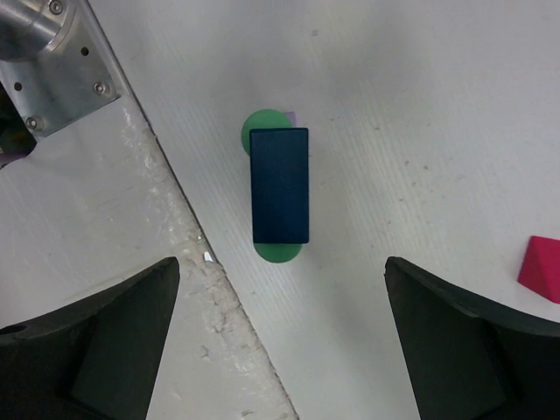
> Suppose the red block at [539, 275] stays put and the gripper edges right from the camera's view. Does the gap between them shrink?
yes
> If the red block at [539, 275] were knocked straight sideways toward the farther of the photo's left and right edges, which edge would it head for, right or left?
left
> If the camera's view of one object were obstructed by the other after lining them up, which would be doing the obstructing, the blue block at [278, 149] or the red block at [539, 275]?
the blue block
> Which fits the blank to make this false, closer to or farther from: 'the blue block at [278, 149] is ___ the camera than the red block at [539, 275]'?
farther from
